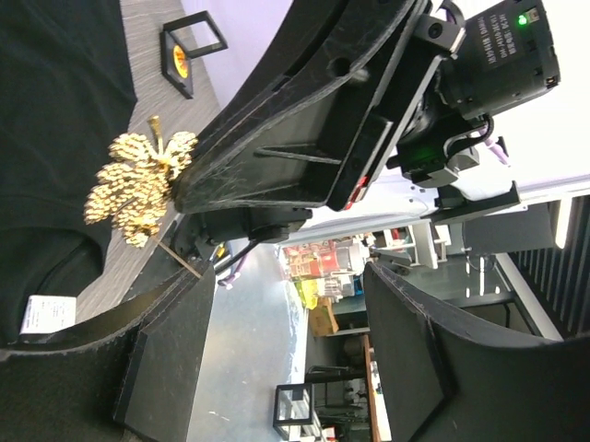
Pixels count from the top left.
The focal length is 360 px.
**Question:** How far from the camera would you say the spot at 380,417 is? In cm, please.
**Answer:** 256.5 centimeters.

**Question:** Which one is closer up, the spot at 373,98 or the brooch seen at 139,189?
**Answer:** The brooch seen at 139,189.

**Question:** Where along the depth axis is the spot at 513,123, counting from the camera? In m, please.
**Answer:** 0.701 meters.

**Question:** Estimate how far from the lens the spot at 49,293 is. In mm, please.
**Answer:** 254 millimeters.

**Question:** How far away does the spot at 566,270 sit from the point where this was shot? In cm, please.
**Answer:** 365.8 centimeters.

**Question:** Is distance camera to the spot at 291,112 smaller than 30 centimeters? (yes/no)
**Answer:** Yes.

